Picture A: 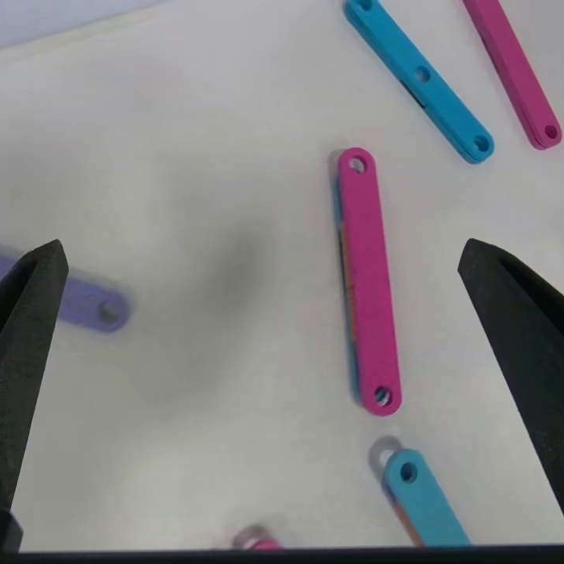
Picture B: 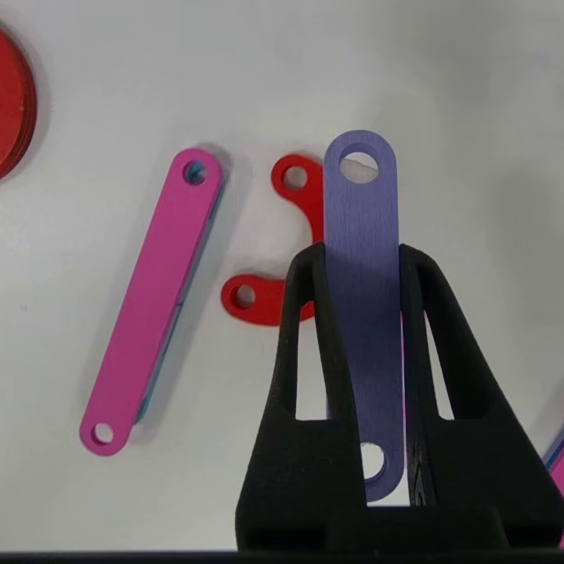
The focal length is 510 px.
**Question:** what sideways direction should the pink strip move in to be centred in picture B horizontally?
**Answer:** right

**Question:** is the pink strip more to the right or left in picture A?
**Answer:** right

